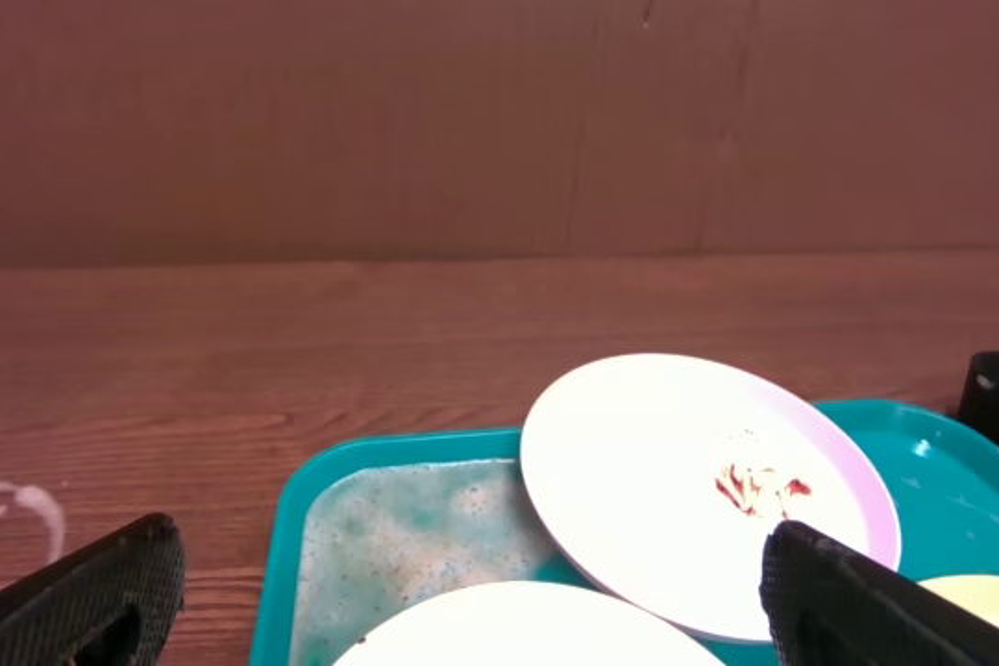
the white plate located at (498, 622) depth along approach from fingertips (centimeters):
7.4
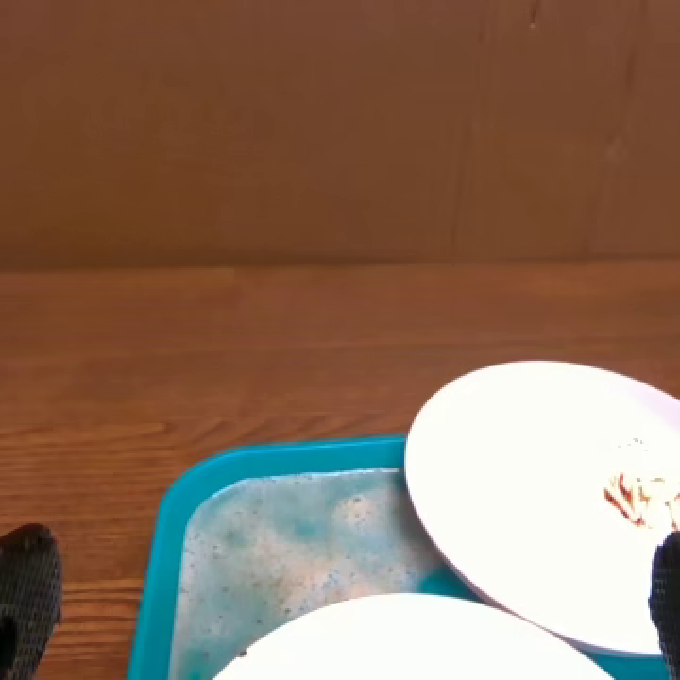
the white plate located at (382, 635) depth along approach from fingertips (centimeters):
7.5
